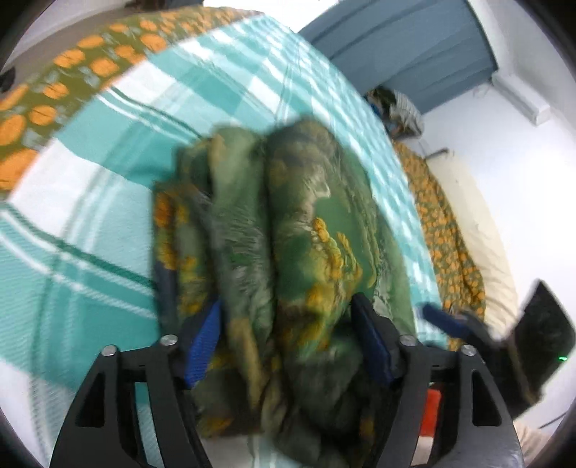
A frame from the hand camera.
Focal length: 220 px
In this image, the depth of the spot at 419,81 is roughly 1769mm.
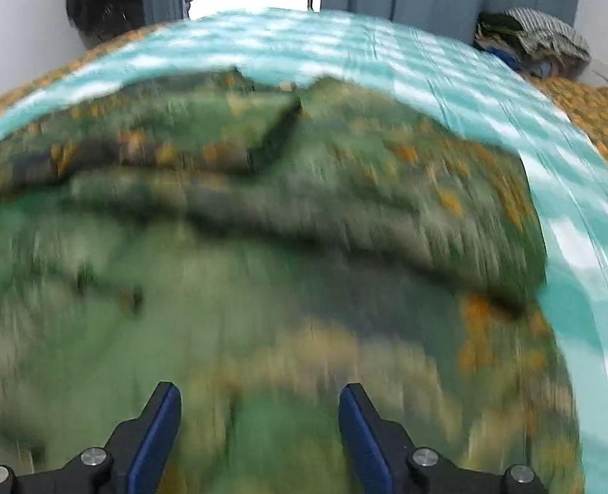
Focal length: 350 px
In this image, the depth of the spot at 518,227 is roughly 217mm.
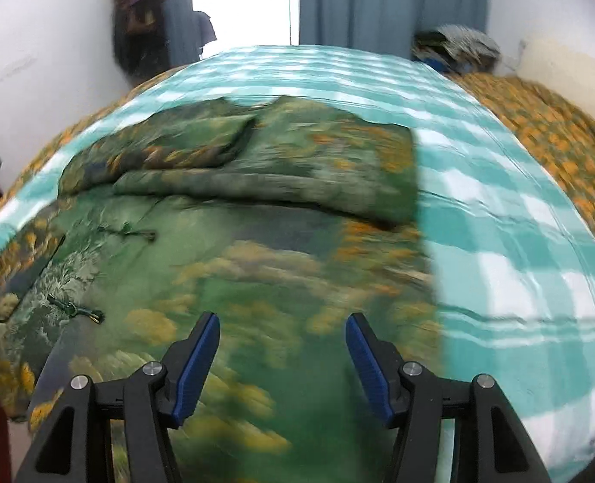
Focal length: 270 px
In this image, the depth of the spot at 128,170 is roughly 284mm.
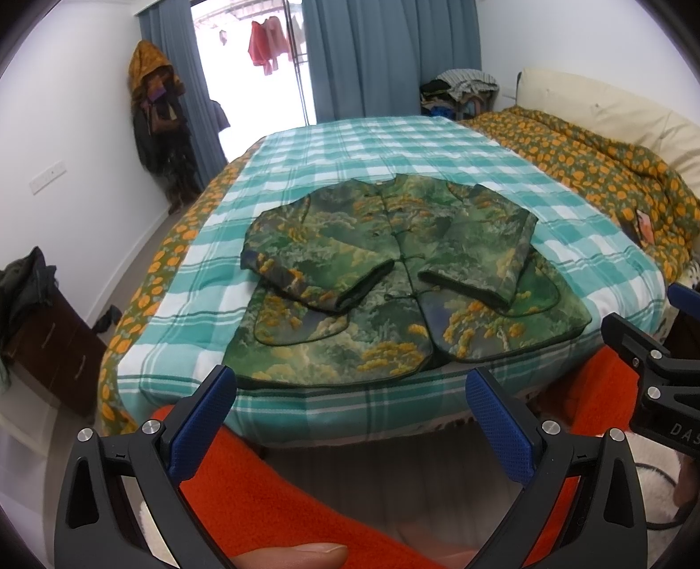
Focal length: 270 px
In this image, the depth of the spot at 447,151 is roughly 1048mm.
